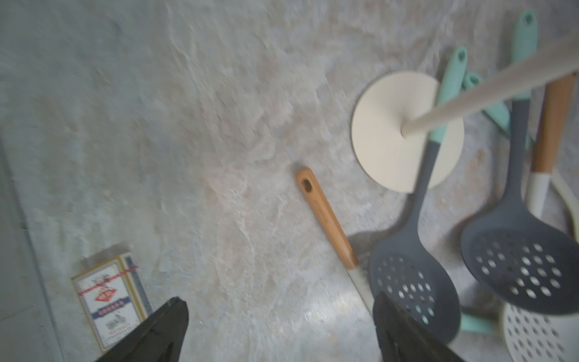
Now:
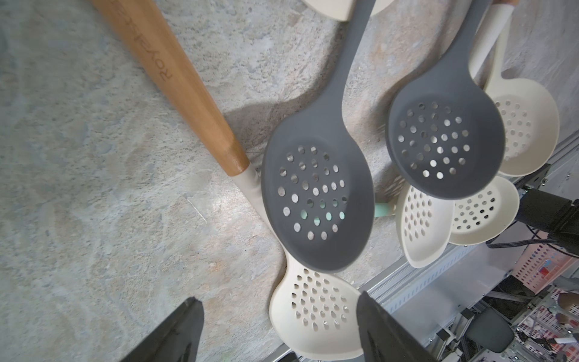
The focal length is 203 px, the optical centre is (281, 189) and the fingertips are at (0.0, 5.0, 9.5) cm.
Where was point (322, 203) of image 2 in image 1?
[411, 297]
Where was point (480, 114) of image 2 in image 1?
[560, 245]
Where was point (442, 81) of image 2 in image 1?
[507, 217]
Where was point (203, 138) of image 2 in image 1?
[335, 248]
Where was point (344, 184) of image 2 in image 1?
[430, 288]
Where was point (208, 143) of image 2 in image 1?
[338, 250]
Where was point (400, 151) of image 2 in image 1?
[480, 268]
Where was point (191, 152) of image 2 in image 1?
[328, 254]
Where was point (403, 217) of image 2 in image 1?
[511, 339]
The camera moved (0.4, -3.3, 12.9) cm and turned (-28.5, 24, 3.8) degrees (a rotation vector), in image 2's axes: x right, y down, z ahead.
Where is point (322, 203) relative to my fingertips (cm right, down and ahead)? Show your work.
Same point in image 1: (411, 297)
Lens distortion: small, but non-square pixels can throw off triangulation
Estimated depth ≈ 15.5 cm
Right of the camera = (x - centre x) × depth / focal length = (322 - 281) × 15.5 / 203 = 3.1 cm
Down from the camera = (y - centre y) × depth / focal length = (203 - 189) × 15.5 / 203 = 1.1 cm
Offset = (right, down, depth) - fingertips = (3.1, 1.1, 15.5) - (0.0, 5.0, 9.5) = (3.1, -3.9, 6.0) cm
Is that point where the fingertips would close? no
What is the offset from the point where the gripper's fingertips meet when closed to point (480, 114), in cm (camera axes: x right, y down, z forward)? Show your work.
Same point in image 1: (560, 245)
Lens distortion: small
Corrected for the turn = (560, 245) rotated by (28.5, -24, -3.8) degrees = (399, 128)
Disparity in x = 399 - 480 = -81 px
Pixels from centre = 399 - 281 = 118 px
Depth = (focal length × move right - pixels from centre × move ahead) / disparity = (203 × 0.4 - 118 × 12.9) / (-81) = (81.2 - 1522.2) / (-81) = -1441 / (-81) = 17.8 cm
Right of the camera ≈ 17.5 cm
Down from the camera ≈ -6.2 cm
Offset = (right, down, depth) - fingertips = (17.5, -6.2, 17.8) - (0.0, 5.0, 9.5) = (17.5, -11.2, 8.3) cm
Is that point where the fingertips would close? no
